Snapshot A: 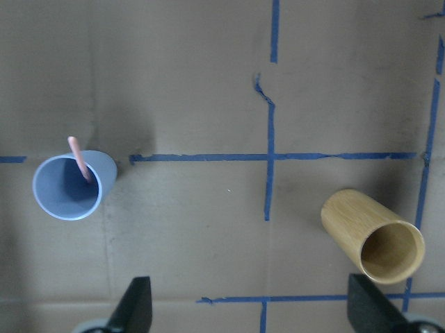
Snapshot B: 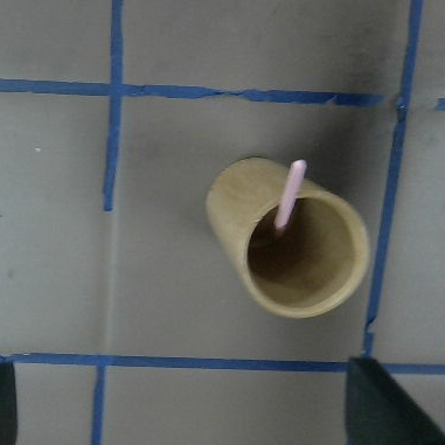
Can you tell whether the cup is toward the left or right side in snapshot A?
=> Left
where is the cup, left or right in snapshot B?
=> Right
